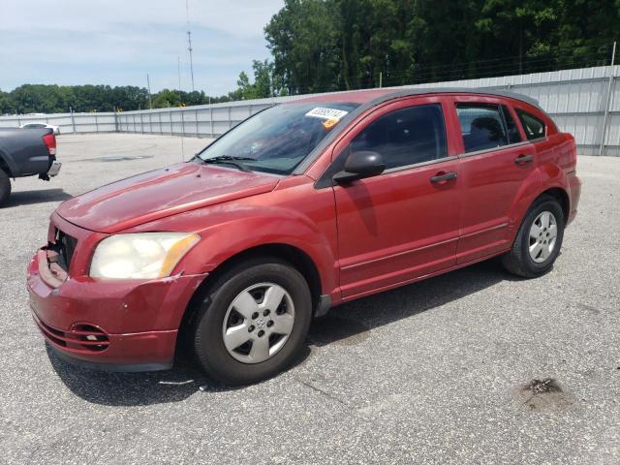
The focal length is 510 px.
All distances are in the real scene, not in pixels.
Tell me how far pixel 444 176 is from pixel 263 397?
1.99 meters

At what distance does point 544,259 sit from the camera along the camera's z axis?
4629 mm

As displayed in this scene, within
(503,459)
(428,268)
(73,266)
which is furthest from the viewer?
(428,268)

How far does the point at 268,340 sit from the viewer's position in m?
2.96

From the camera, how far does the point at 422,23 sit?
50.0 meters

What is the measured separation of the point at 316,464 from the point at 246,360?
31.2 inches

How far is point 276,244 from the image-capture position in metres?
2.93

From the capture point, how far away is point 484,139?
13.4 feet

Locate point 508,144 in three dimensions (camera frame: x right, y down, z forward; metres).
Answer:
(1.66, -0.73, 4.24)

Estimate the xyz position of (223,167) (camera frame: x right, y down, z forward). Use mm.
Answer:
(-608, -459, 3553)

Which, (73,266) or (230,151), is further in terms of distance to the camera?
(230,151)

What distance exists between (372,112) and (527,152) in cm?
169

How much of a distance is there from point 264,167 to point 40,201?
8.01 meters

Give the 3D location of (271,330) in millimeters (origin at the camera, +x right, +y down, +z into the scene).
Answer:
(-222, 571, 2941)

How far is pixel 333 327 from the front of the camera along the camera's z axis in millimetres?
3703

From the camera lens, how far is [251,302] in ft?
9.27

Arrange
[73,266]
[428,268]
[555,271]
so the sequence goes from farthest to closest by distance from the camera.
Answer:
[555,271] → [428,268] → [73,266]

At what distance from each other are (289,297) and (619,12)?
3935 centimetres

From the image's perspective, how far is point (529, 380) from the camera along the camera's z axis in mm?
2922

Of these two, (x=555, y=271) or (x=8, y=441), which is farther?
(x=555, y=271)

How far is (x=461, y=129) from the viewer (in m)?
3.90

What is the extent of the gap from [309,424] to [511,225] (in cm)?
260

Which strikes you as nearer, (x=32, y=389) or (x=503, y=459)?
(x=503, y=459)
